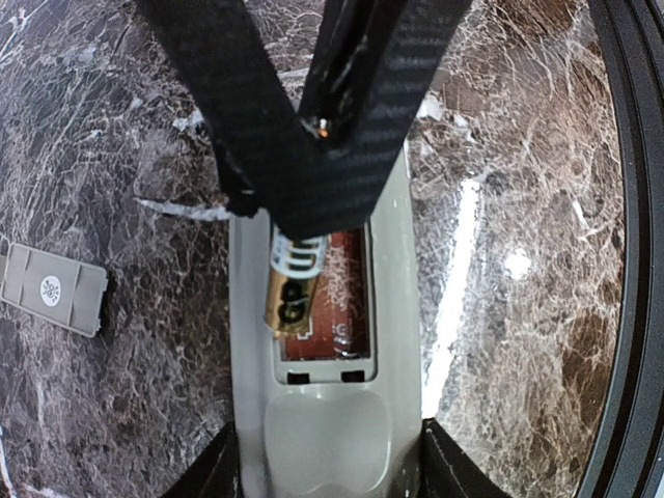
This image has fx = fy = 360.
Input: How far is the spot at pixel (587, 174) from where the picture was taken? Measure in centimetres. Leave out the unit.
Output: 11.0
Input: What depth does the camera see the spot at pixel (365, 422) at? Measure in centimetres. Leave out the unit.
Output: 7.6
Input: closer one? the spot at pixel (538, 209) / the spot at pixel (388, 436)
Output: spot at pixel (388, 436)
Input: What distance is there between the spot at pixel (365, 422) and the spot at pixel (538, 209)? Measure in centimetres. Leave out the unit.
Output: 9.1
Input: Estimate how far from the lens the spot at pixel (465, 51) is. Measure in centimetres. Leave out the unit.
Output: 12.0
Input: Can you tell how far the spot at pixel (81, 65) is from the camera? Measure in centimetres. Leave out the unit.
Output: 12.2
Input: Tell me the distance from the viewpoint to the spot at pixel (57, 423). Measure in centimetres. Leave out the unit.
Output: 9.5
Input: Determine the distance from the spot at pixel (388, 436) to the spot at pixel (587, 174). Measure in centimetres. Leave out the unit.
Output: 12.0
